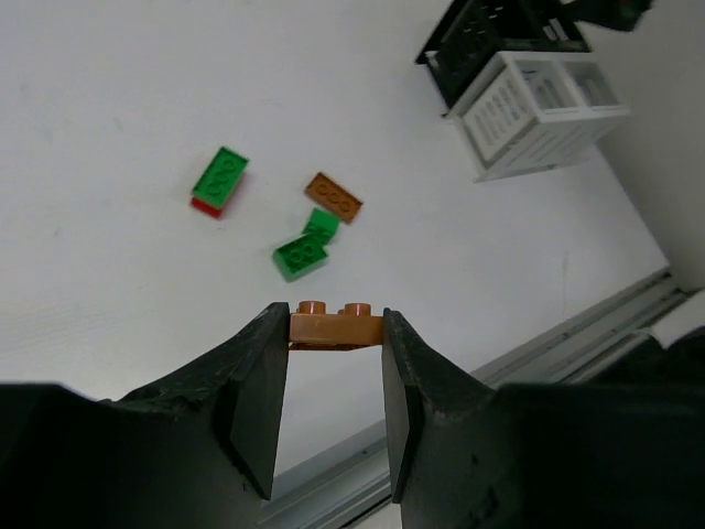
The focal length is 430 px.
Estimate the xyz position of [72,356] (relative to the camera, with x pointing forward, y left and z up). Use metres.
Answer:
(0.350, 0.229, -0.072)

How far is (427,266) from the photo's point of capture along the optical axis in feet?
1.71

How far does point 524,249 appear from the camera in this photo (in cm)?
59.1

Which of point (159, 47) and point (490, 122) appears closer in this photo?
point (159, 47)

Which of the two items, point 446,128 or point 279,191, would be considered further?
point 446,128

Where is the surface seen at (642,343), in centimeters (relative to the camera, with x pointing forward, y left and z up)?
(60.0, -40.7, -10.5)

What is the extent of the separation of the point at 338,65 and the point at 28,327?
47.3 cm

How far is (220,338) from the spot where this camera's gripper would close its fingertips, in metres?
0.28

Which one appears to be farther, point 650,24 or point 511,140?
point 650,24

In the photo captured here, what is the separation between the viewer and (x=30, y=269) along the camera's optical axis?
1.186 feet

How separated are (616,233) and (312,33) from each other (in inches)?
21.82

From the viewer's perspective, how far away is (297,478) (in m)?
0.07

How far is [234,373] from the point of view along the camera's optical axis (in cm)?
8.3

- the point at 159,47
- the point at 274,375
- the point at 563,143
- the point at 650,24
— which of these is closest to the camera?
the point at 274,375

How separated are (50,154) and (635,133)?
33.50 inches

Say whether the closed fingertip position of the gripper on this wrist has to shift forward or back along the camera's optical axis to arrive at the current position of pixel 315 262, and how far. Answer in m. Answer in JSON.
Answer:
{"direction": "forward", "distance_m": 0.290}

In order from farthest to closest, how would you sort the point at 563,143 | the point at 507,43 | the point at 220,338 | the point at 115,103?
the point at 563,143 > the point at 507,43 > the point at 115,103 > the point at 220,338

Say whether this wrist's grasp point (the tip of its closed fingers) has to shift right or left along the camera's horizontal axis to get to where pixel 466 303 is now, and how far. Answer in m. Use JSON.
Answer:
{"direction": "right", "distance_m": 0.143}

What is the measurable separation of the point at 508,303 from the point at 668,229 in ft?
1.34

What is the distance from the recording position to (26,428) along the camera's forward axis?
3.2 centimetres

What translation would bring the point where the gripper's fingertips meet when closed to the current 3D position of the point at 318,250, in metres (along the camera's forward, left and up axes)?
(0.304, 0.029, 0.035)

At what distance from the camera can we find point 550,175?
2.209ft

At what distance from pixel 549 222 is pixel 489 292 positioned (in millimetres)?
178

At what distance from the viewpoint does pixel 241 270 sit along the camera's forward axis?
16.97 inches

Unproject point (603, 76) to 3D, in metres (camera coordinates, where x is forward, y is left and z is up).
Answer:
(0.589, -0.345, 0.264)

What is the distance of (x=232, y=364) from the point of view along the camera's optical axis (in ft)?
0.29

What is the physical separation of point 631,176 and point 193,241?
748mm
